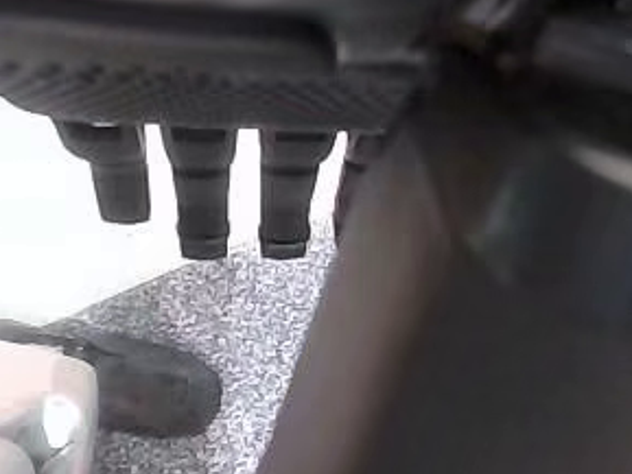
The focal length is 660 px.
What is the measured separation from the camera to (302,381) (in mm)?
85

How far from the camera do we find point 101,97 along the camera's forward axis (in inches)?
2.95

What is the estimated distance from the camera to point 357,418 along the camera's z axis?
72mm

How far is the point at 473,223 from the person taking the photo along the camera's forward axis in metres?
0.061

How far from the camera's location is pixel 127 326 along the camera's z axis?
537mm

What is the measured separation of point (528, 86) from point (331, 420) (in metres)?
0.041

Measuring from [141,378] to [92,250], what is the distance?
0.120 meters

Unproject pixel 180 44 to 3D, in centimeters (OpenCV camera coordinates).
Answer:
(-1.2, -1.7, 6.2)

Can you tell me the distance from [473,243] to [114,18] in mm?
37

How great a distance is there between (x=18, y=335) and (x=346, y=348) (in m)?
0.491

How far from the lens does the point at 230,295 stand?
0.569 metres

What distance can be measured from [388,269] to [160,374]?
18.42 inches

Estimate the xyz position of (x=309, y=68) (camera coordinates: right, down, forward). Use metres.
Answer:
(-0.001, -0.016, 0.065)

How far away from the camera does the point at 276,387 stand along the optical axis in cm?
56.1

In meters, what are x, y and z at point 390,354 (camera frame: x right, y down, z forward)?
(0.008, 0.012, 0.069)

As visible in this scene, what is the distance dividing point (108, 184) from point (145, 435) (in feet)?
1.175

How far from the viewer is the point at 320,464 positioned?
7.7 centimetres

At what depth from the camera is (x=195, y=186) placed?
0.181 metres
